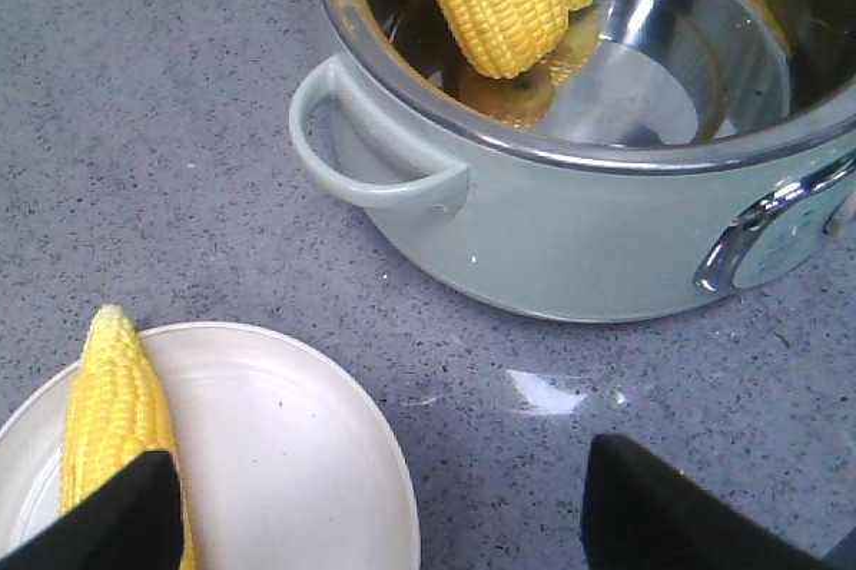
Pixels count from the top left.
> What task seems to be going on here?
Corn seems to be being moved between the plate and the pot.
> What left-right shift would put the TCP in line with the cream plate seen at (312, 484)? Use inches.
left 1.1
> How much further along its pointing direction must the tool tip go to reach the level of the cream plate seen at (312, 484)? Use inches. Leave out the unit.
6.6
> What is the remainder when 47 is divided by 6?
The remainder is 5
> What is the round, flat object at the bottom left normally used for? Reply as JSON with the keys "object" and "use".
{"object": "plate", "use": "holding or serving food"}
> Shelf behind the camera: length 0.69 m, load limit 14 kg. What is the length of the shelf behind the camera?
0.69 m
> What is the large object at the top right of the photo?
It is a pale green cooking pot with a shiny metal inside.
